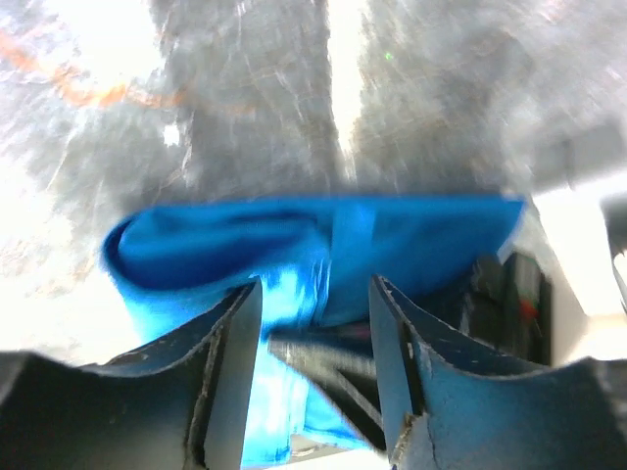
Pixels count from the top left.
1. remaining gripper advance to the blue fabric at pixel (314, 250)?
Approx. 1.5 cm.
